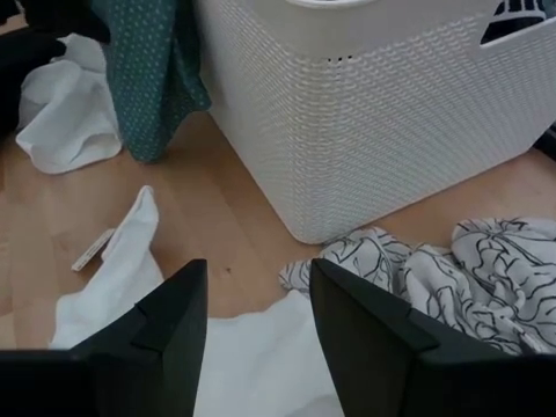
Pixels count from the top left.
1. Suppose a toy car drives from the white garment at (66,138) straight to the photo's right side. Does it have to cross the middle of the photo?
yes
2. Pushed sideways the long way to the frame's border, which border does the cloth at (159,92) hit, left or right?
right
